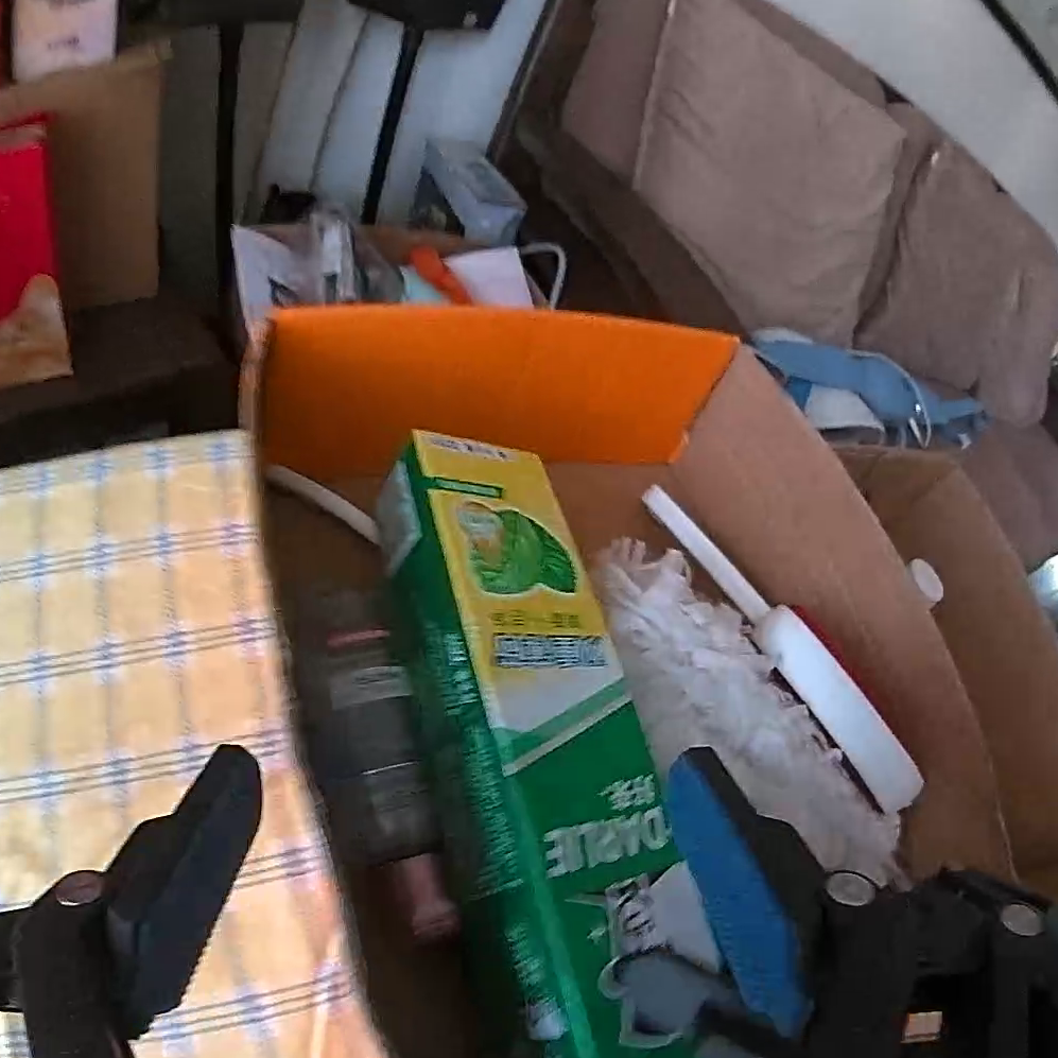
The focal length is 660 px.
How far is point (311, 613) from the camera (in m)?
0.242
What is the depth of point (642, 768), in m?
0.194
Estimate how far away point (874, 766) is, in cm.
21.9
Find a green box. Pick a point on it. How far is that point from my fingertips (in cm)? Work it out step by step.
Where the fingertips would meet: at (461, 757), depth: about 13.1 cm
Green box: at (571, 877), depth: about 16.2 cm
Forward = object depth - fingertip depth = 16.2 - 13.1 = 3.1 cm
Right of the fingertips: about 3.0 cm
Down from the fingertips: about 4.3 cm
Straight-line distance = sqrt(forward^2 + right^2 + down^2) = sqrt(3.1^2 + 3.0^2 + 4.3^2) = 6.1 cm
